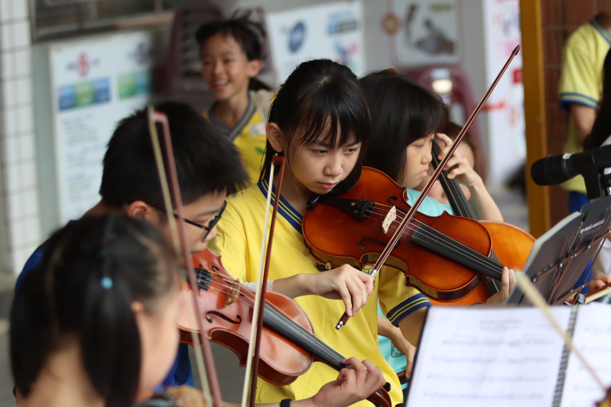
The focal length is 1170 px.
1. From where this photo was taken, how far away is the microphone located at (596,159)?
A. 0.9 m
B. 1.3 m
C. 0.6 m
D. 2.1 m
D
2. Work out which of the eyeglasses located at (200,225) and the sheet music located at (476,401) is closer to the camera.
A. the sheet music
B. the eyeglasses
A
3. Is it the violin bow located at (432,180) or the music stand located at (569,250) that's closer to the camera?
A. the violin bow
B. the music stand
B
